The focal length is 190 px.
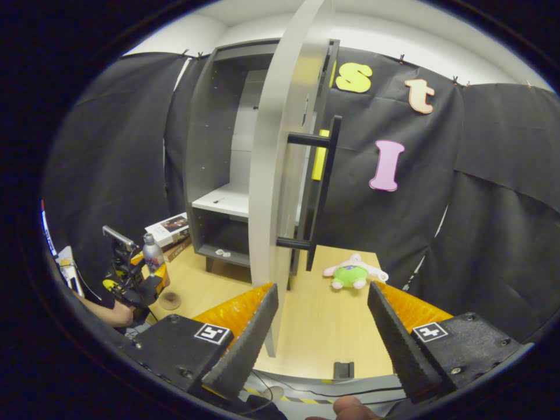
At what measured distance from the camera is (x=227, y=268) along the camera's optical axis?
70.9cm

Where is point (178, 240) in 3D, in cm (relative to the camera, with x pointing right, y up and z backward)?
(-43.0, -13.7, -69.2)

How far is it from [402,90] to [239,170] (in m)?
0.97

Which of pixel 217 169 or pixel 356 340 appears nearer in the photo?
pixel 356 340

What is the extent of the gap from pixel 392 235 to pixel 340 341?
764mm

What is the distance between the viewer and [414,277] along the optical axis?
936mm

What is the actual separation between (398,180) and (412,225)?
314 millimetres

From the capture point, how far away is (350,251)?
0.90 m

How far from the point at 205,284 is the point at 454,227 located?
3.990 ft

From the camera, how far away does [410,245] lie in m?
0.91

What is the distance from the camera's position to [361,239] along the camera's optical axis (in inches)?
38.71

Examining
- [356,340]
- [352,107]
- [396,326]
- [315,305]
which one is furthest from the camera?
[352,107]

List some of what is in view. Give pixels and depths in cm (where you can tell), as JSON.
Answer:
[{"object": "coaster", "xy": [170, 301]}, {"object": "table", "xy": [317, 326], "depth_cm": 46.5}, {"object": "bottle", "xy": [151, 252]}, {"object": "swung-out door", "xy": [279, 175]}]

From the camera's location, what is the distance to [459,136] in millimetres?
601

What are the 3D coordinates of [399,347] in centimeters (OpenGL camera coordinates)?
(5.5, -8.1, -5.5)

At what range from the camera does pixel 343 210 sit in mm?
956

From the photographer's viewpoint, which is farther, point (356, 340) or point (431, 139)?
point (431, 139)

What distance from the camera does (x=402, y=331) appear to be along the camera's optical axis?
0.195ft
